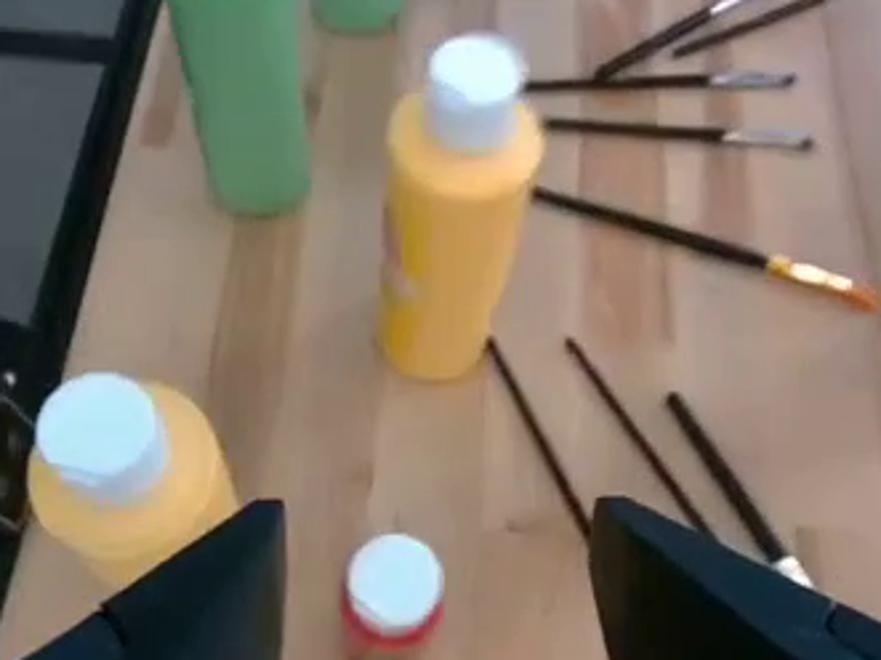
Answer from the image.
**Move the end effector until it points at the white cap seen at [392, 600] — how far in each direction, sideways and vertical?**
left 6 millimetres and down 86 millimetres

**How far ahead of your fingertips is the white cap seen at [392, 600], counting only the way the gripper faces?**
116 millimetres

